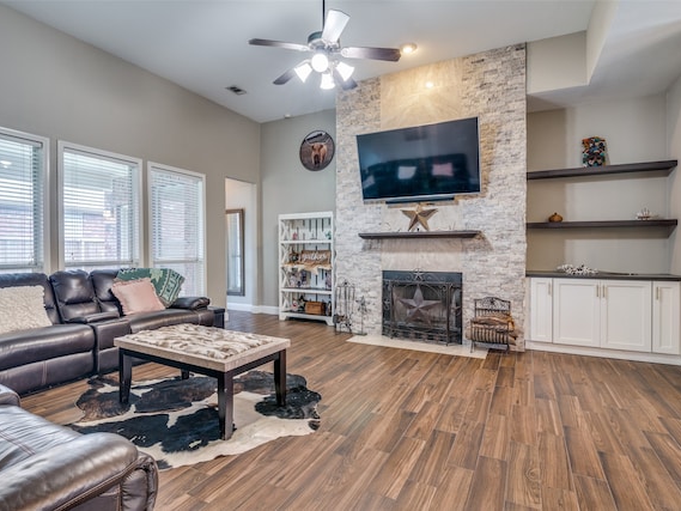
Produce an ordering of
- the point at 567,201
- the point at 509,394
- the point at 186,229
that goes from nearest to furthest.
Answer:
the point at 509,394, the point at 567,201, the point at 186,229

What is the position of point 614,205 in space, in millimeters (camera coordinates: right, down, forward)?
(3343, -613, 4401)

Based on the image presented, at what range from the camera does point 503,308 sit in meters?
4.36

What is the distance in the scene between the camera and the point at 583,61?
13.2ft

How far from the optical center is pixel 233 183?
23.8 ft

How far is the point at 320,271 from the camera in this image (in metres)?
6.10

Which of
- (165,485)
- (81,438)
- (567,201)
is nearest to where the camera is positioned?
(81,438)

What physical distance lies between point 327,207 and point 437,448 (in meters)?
4.56

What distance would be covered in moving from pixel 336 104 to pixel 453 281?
3064mm

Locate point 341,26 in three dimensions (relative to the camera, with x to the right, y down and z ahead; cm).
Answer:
(1, -188, 298)

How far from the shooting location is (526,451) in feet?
7.00

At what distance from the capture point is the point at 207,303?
448 cm

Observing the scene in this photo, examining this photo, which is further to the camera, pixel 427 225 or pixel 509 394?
pixel 427 225

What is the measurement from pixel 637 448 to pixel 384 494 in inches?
63.7

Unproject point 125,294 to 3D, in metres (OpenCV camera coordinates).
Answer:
(-2.38, 0.44, 4.01)

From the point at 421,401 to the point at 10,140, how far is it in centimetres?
459

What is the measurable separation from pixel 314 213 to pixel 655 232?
447 cm

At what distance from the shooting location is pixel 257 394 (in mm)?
2972

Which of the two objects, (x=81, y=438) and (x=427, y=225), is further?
(x=427, y=225)

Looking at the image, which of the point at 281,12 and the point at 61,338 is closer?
the point at 61,338

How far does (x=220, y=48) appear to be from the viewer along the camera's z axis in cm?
434

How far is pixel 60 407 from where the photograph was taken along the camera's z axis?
2723 millimetres

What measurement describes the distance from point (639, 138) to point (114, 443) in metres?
5.68
